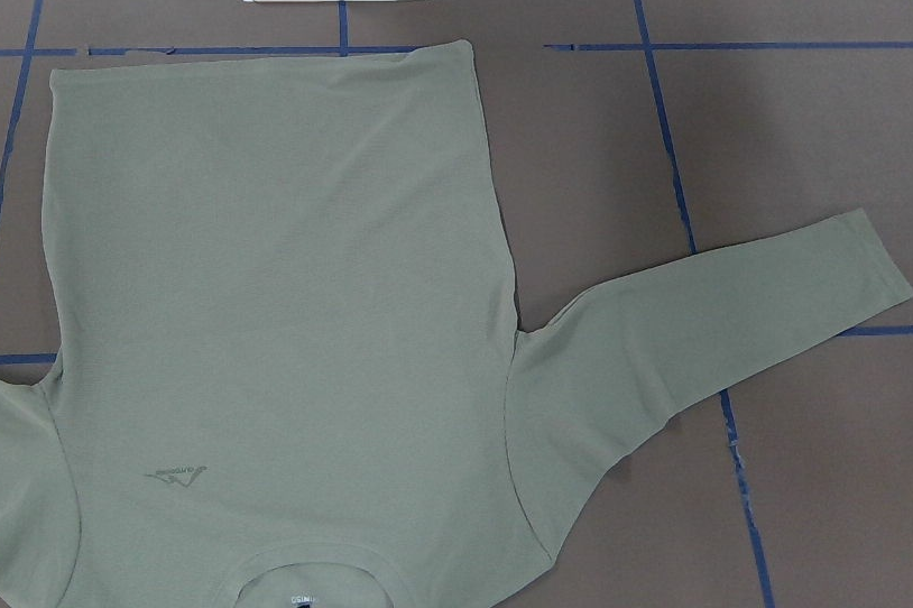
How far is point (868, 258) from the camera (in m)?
0.901
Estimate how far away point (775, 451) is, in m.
0.809
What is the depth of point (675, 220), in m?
0.919
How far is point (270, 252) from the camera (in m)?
0.871
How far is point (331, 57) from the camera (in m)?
0.987
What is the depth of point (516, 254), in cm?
88.5
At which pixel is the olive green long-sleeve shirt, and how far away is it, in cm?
(294, 371), 81.4 cm
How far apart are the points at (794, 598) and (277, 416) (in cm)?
53.7
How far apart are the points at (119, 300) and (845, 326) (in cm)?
80.3
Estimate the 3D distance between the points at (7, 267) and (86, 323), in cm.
12.1
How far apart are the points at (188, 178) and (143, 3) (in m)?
0.277
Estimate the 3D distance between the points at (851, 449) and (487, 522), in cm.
39.5
